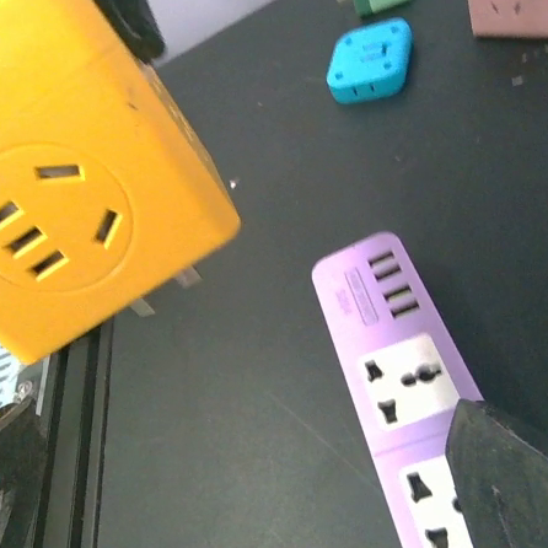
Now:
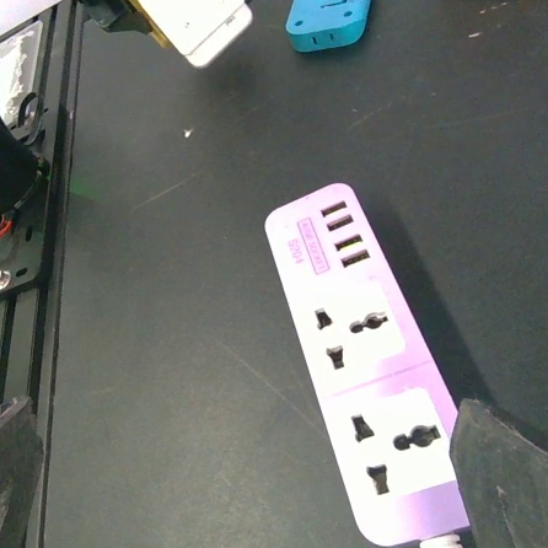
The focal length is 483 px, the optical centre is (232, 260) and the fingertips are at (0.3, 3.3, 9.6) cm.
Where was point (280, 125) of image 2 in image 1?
[324, 176]
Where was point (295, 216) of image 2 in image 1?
[342, 267]
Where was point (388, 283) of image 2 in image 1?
[440, 333]
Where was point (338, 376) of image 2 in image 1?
[391, 431]
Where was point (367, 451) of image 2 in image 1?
[426, 512]
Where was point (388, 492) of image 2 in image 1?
out of view
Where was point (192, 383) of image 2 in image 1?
[241, 434]
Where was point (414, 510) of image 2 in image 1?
out of view
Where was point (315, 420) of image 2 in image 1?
[368, 477]
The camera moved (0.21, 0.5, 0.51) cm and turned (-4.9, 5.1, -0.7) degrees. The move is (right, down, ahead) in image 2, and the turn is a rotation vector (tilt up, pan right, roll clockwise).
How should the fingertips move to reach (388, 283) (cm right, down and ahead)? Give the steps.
Same point in image 1: (440, 333)
Lens distortion: small
Corrected for the turn = (440, 333) rotated by (4.9, -5.1, 0.7) degrees = (389, 292)
Parallax in y = 292 − 283 = 9 px, too small to triangulate
Depth by eye ≈ 21.0 cm
Right of the camera = (x − centre x) × depth ÷ focal length = (388 − 232) × 21.0 ÷ 483 = 6.8 cm
Down from the camera = (y − centre y) × depth ÷ focal length = (283 − 260) × 21.0 ÷ 483 = 1.0 cm
Offset = (right, down, depth) − fingertips = (6.8, 1.0, 21.0) − (0.3, 3.3, 9.6) = (6.5, -2.3, 11.4) cm
Is that point where the fingertips would close? no
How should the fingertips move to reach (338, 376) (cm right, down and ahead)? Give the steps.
Same point in image 1: (391, 431)
Lens distortion: small
Corrected for the turn = (391, 431) rotated by (4.9, -5.1, 0.7) degrees = (339, 384)
Parallax in y = 384 − 376 = 8 px, too small to triangulate
Depth by eye ≈ 19.9 cm
Right of the camera = (x − centre x) × depth ÷ focal length = (338 − 232) × 19.9 ÷ 483 = 4.4 cm
Down from the camera = (y − centre y) × depth ÷ focal length = (376 − 260) × 19.9 ÷ 483 = 4.8 cm
Offset = (right, down, depth) − fingertips = (4.4, 4.8, 19.9) − (0.3, 3.3, 9.6) = (4.1, 1.5, 10.3) cm
Is that point where the fingertips would close? no
